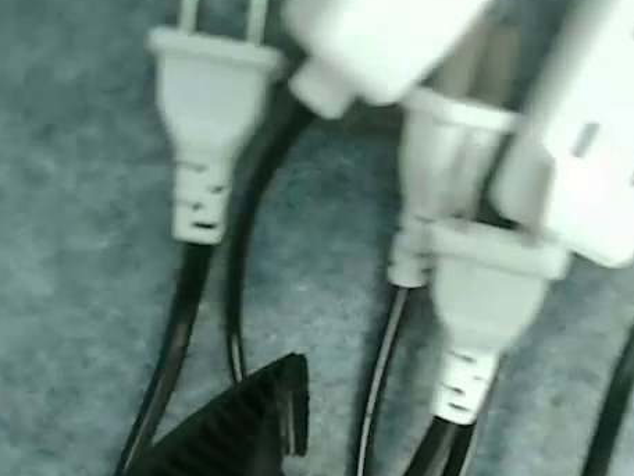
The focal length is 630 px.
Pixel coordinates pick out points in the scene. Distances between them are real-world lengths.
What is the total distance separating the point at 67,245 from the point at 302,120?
5.6cm

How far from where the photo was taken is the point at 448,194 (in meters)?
0.114

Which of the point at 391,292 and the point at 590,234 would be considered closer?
the point at 590,234

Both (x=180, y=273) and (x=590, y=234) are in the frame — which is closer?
(x=590, y=234)

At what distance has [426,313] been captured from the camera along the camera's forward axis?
0.133 m

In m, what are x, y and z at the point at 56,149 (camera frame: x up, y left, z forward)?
(0.018, 0.052, 0.130)

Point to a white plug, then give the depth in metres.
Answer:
(472, 288), 0.112 metres

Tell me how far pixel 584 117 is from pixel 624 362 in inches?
1.92

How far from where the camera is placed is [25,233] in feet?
0.440

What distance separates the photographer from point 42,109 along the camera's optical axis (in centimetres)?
12.9

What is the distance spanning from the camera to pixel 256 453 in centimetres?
9.6

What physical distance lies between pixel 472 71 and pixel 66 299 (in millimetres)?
95

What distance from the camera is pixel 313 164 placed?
12.8 centimetres

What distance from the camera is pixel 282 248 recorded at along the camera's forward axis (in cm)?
13.2

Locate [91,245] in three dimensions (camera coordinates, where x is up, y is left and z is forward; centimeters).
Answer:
(-0.2, 4.7, 13.4)

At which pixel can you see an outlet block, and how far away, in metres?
(629, 106), 0.103 metres

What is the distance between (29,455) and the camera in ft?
0.476

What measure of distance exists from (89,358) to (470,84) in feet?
0.320
